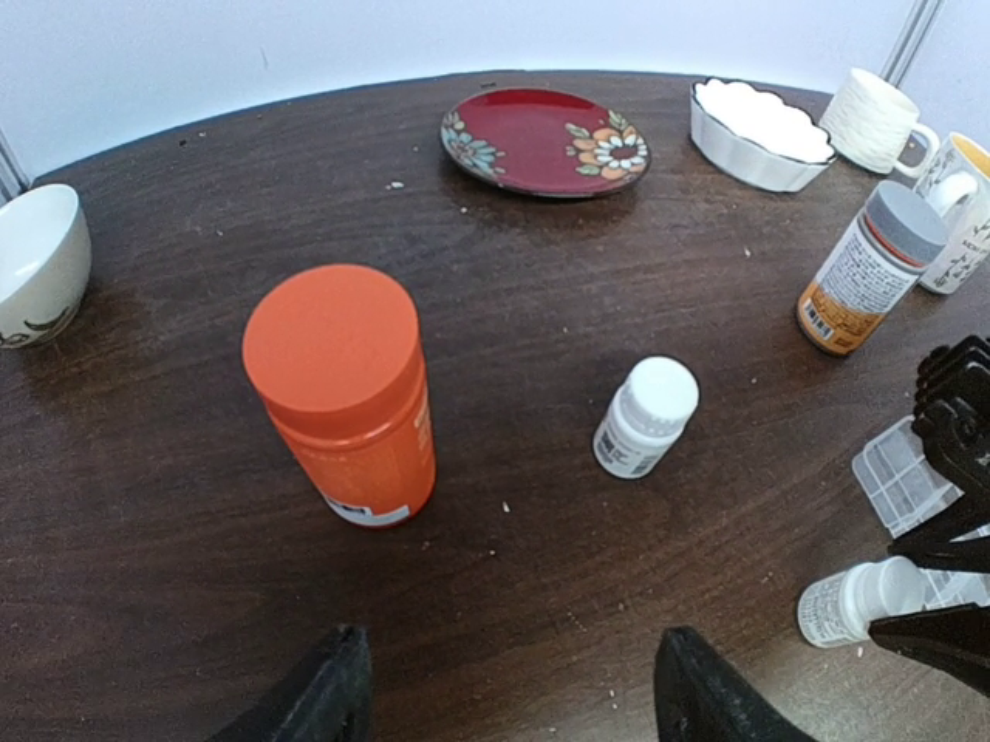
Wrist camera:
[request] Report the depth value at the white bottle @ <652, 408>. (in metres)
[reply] 0.192 metres
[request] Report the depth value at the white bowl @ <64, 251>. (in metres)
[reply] 0.217 metres
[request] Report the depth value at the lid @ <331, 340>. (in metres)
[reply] 0.137 metres
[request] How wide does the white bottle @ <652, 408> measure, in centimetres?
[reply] 3.1 centimetres
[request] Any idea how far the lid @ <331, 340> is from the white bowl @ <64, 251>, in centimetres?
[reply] 23.2 centimetres
